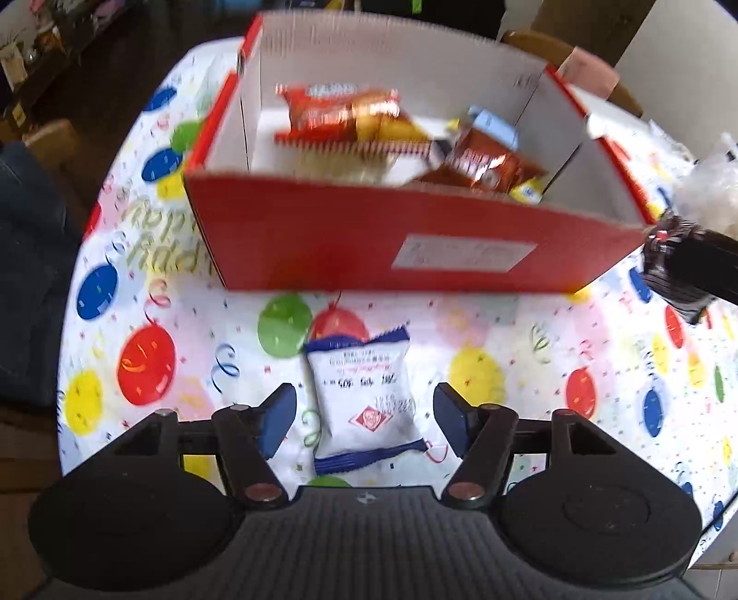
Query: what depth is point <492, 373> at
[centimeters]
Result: 22.2 cm
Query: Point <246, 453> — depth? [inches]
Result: 2.9 in
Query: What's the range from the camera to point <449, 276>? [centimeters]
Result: 21.3 cm
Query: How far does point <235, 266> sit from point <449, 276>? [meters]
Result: 0.129 m
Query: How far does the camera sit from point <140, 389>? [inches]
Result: 7.1 in
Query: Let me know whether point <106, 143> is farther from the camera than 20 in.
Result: yes
